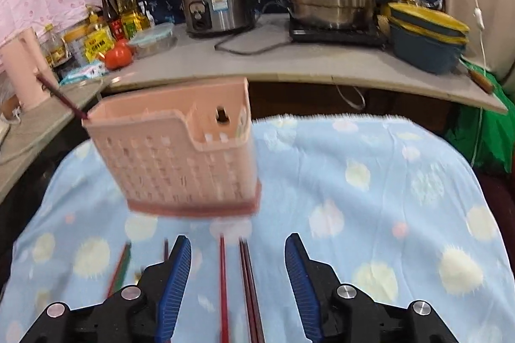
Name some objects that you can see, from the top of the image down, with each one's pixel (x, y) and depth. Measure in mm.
1. clear plastic food container: [160, 38], 708 mm
2. red tomato: [120, 56], 692 mm
3. pink plastic basket: [186, 150], 249 mm

